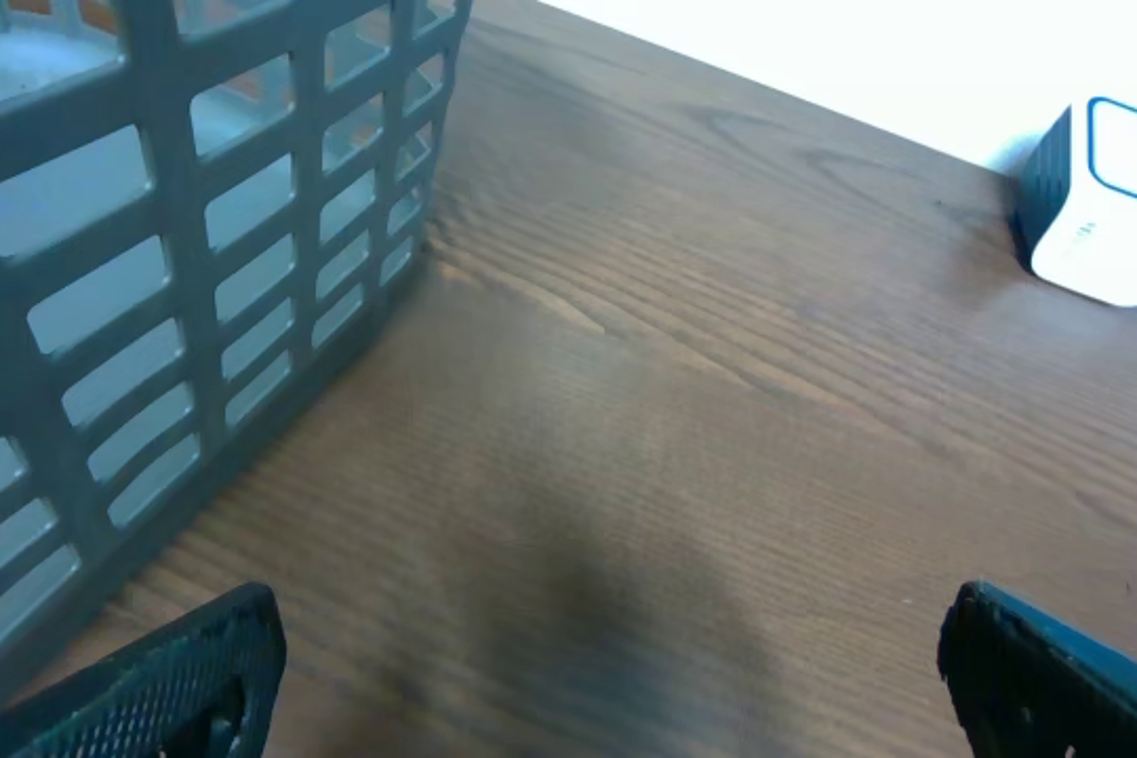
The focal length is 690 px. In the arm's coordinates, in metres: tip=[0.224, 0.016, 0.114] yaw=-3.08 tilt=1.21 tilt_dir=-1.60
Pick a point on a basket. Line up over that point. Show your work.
Basket: at (186, 144)
Spot straight below the gripper: below the image
Offset right in the image ~ -0.081 m
Offset up in the image ~ 0.070 m
Image right, in the arm's axes = (cos(yaw), sin(yaw)) = (cos(-3.08), sin(-3.08)) = (-0.998, -0.062)
Image up, in the arm's axes = (-sin(yaw), cos(yaw)) = (0.062, -0.998)
Move = offset right * image right + offset up * image up = -0.081 * (-0.998, -0.062) + 0.070 * (0.062, -0.998) = (0.085, -0.065) m
Target = tip + move = (0.224, 0.016) + (0.085, -0.065) = (0.309, -0.049) m
Length of the move = sqrt(0.085**2 + (-0.065)**2) = 0.107 m
Lined up to begin with (within 0.02 m)? 0.107 >= 0.02, so no
